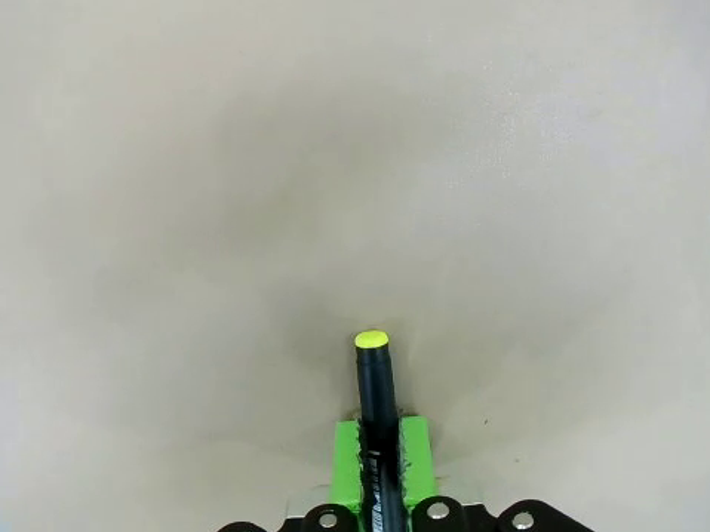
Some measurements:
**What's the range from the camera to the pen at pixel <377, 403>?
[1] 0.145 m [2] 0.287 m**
1

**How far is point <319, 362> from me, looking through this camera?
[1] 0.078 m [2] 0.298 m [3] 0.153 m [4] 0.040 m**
3

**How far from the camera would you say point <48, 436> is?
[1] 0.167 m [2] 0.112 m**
1

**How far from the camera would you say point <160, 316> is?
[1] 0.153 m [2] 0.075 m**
1

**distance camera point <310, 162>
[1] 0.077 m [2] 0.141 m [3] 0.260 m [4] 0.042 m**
2

